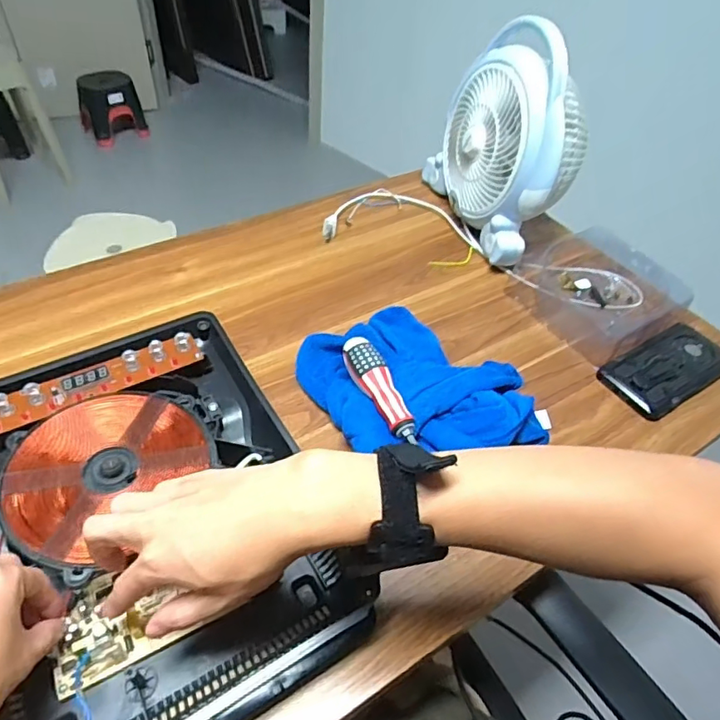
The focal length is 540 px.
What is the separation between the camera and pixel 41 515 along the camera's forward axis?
39.5 centimetres

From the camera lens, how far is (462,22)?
6.267 feet

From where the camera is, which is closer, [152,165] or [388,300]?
[388,300]

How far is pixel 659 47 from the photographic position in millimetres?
1192

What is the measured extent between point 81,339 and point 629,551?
1.914 feet

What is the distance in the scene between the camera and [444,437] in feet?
1.637

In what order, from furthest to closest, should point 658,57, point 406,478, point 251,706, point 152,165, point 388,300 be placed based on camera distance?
point 152,165 > point 658,57 > point 388,300 > point 251,706 > point 406,478

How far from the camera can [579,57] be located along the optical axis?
4.838 ft

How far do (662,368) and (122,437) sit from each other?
1.864ft

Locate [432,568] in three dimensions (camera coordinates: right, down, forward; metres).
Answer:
(0.060, 0.172, 0.446)

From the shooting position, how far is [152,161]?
2542 millimetres

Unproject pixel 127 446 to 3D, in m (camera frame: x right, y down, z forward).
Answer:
(-0.191, 0.071, 0.440)

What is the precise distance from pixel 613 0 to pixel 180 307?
1369mm

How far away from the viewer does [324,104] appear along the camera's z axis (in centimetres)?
261.1

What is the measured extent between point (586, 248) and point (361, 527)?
667 millimetres

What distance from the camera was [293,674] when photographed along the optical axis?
0.394 meters

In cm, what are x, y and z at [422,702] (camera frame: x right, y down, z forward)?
(6.5, 35.4, 55.7)

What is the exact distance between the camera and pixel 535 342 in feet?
2.162

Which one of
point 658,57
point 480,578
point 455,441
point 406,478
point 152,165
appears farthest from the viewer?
point 152,165

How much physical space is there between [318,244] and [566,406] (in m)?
0.396

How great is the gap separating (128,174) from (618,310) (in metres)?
2.380

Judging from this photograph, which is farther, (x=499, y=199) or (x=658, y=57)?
(x=658, y=57)
